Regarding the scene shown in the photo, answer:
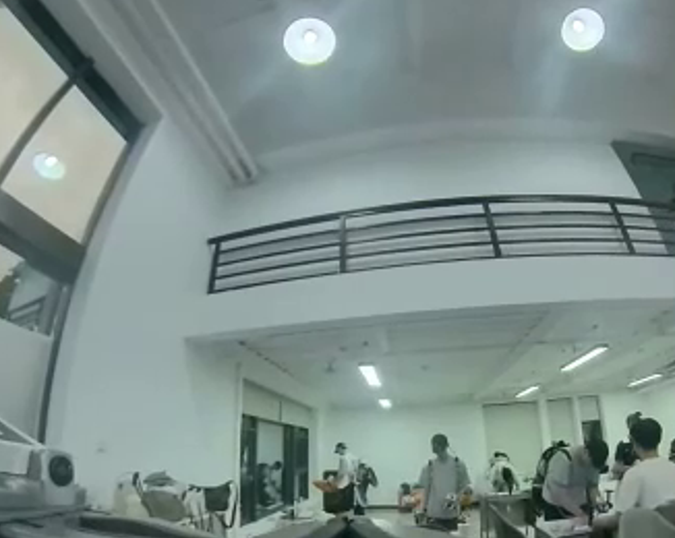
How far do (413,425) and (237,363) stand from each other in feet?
13.27

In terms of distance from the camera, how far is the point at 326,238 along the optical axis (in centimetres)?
370.0

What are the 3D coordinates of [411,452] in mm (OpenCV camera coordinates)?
(1557, 3720, 5630)

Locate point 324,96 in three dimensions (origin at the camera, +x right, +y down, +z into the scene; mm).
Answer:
(-171, -2206, 4016)

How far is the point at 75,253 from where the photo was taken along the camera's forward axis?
243.8 centimetres

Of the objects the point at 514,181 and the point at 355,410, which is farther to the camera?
the point at 355,410

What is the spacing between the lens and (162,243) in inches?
126.87

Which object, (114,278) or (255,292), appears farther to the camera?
(255,292)

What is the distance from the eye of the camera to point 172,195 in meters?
3.51

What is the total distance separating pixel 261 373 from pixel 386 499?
3752mm

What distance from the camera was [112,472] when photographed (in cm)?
188.1

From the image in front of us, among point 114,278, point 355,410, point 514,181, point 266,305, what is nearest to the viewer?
point 114,278

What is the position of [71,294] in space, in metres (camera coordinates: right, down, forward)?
(-2.280, 0.075, 2.293)

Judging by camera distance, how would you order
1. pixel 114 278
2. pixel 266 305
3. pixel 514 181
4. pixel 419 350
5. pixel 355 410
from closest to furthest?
pixel 114 278 → pixel 266 305 → pixel 514 181 → pixel 419 350 → pixel 355 410

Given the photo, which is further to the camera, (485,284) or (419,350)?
(419,350)

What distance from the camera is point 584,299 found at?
2487 millimetres

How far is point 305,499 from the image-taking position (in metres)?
5.53

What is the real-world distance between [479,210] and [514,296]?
47.49 inches

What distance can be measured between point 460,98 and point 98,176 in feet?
14.06

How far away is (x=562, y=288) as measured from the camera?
101.84 inches

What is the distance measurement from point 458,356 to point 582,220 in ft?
8.46

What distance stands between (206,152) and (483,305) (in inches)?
154.18

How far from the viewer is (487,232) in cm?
327.6
